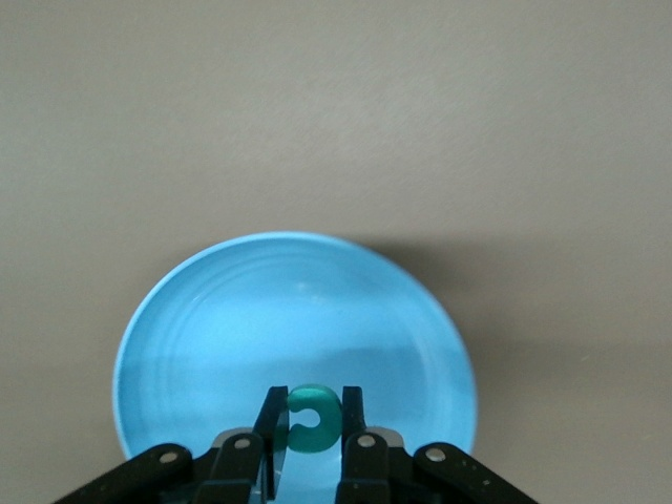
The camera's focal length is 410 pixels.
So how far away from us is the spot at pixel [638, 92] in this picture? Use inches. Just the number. 8.2
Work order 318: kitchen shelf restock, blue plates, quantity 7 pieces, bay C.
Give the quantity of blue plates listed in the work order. 7 pieces
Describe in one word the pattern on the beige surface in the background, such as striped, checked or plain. Plain
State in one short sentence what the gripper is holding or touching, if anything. The gripper is holding a small green curved piece with an opening on its left side.
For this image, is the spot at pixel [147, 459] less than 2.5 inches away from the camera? no
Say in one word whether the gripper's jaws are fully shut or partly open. Open
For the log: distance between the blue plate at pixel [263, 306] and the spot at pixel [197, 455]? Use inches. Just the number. 4.0
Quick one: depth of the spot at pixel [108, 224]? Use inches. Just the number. 9.2
